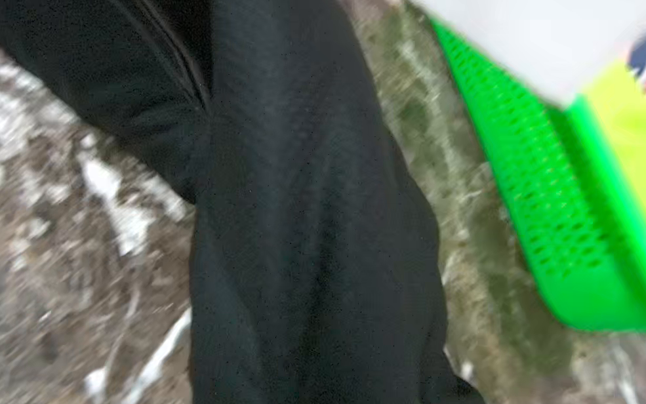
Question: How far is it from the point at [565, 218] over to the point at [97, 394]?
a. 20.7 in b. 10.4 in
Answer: b.

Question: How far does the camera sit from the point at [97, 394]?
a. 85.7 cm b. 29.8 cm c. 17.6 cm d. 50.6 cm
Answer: c.

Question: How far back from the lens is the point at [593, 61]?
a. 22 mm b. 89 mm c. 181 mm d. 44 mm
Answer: d.

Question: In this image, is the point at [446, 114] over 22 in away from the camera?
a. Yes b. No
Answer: b.

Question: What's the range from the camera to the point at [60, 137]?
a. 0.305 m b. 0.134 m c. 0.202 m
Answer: c.

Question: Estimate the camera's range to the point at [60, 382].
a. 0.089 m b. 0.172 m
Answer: b.

